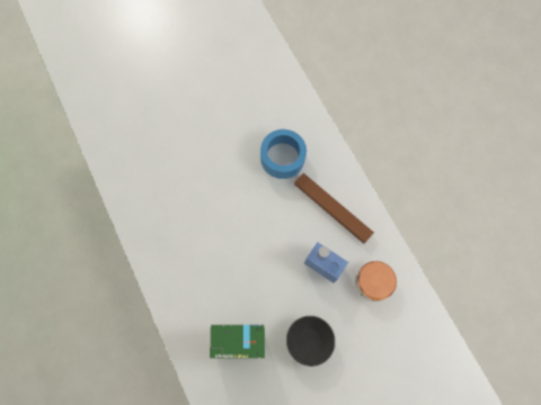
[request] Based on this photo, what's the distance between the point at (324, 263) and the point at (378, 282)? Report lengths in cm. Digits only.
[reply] 13
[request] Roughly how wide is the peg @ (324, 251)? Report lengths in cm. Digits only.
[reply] 2
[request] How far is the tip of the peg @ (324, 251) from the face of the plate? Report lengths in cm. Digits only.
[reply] 4
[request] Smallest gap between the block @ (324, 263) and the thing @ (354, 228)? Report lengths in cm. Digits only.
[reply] 7
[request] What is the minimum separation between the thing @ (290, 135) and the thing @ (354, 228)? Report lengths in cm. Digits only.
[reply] 1
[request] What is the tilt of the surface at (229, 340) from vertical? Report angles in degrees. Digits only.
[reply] 90
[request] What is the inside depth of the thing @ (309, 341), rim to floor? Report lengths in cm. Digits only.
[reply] 3
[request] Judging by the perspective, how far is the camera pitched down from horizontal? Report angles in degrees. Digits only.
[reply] 73
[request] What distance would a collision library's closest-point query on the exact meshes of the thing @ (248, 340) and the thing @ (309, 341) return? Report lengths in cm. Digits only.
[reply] 5
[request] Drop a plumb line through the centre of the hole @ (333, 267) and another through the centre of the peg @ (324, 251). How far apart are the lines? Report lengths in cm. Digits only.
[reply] 4
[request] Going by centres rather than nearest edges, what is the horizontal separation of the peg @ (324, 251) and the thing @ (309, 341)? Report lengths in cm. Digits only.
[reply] 18
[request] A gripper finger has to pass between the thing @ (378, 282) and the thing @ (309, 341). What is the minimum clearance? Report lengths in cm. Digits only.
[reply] 10
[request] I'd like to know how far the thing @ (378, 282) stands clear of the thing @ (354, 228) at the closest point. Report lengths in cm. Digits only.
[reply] 4
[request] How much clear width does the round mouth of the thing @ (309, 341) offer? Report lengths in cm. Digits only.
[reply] 10
